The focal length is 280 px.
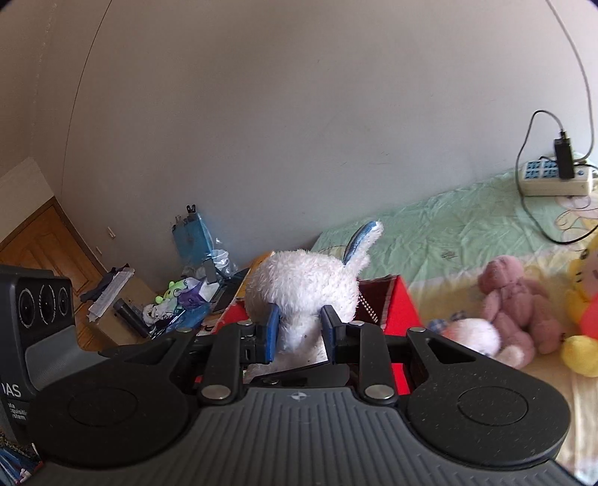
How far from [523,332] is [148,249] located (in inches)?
64.02

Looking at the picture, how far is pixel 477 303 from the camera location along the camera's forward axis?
0.327 metres

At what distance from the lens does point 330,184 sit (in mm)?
735

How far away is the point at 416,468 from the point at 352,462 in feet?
0.038

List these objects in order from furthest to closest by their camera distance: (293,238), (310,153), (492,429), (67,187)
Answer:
(67,187) → (293,238) → (310,153) → (492,429)

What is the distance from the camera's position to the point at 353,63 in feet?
1.689

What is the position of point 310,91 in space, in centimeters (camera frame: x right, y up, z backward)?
(2.4, 36.0, -59.6)

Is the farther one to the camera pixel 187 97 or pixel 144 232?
pixel 144 232

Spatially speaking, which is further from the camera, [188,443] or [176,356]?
[176,356]

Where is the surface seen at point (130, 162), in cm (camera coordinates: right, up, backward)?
(-74.5, 35.4, -102.3)

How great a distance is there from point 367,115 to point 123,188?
1202mm

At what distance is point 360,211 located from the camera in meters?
0.747

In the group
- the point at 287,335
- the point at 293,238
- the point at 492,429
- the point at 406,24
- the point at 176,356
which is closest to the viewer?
the point at 492,429

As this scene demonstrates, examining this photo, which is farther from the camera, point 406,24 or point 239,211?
point 239,211

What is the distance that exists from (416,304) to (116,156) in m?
1.325

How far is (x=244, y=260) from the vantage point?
3.516 feet

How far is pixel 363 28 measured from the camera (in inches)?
17.85

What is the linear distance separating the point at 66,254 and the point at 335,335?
9.302 ft

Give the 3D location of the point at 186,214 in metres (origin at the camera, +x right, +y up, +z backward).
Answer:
(-0.462, 0.116, -1.058)

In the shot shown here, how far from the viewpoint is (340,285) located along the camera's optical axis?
0.146 metres

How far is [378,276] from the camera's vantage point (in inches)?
20.37

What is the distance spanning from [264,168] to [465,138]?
1.795 ft

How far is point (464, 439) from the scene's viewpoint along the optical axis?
0.120ft
